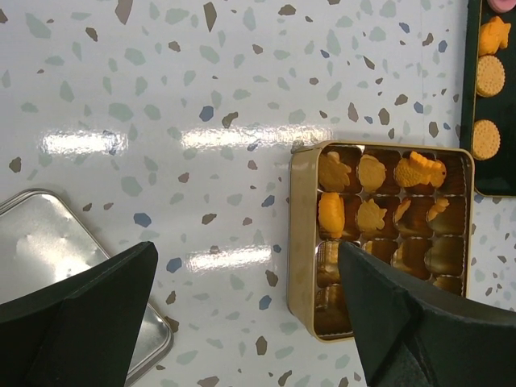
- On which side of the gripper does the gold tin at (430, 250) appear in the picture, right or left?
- right
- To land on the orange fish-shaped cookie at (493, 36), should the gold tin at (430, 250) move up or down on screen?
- up
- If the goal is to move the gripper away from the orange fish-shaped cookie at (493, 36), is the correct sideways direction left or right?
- left
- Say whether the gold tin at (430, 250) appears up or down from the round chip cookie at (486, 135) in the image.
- down
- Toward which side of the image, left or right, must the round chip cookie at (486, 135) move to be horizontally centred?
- left
